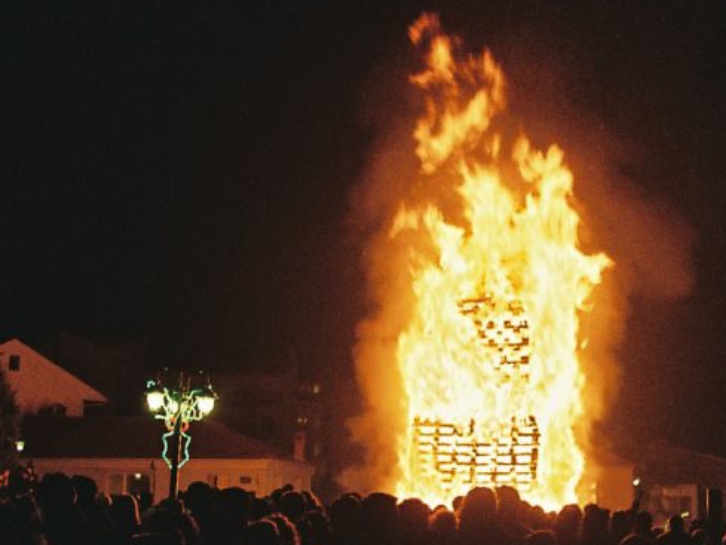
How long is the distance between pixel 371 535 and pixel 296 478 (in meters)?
41.3

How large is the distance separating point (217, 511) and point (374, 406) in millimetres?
42890

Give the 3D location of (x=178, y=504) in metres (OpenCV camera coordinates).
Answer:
(-1.58, 1.99, 11.59)

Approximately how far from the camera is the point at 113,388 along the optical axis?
63686 millimetres

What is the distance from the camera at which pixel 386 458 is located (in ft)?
155

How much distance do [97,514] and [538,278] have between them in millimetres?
18784

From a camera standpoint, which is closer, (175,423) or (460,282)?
(175,423)

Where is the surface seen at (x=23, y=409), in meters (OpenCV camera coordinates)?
(-13.40, 5.39, 53.44)

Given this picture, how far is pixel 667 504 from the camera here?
5308cm

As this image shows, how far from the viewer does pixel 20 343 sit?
5416 cm

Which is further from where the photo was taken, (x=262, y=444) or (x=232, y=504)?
(x=262, y=444)

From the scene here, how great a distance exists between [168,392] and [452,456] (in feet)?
16.1

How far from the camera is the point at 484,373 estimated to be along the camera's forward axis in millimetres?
23976

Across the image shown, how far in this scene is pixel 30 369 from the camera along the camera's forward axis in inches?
2161

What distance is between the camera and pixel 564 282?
28.4 meters

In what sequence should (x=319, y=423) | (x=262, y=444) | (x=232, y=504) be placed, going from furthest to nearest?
(x=319, y=423) → (x=262, y=444) → (x=232, y=504)

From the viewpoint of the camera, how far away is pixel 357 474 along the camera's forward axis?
5407 cm

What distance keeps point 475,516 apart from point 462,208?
61.3 feet

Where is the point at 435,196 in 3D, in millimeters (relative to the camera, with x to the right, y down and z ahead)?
(1621, -1683, 29522)

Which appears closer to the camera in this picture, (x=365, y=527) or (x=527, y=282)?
(x=365, y=527)

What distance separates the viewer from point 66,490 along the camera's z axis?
11.3m

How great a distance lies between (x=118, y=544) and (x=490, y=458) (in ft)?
44.4

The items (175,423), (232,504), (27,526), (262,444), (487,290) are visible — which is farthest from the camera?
(262,444)
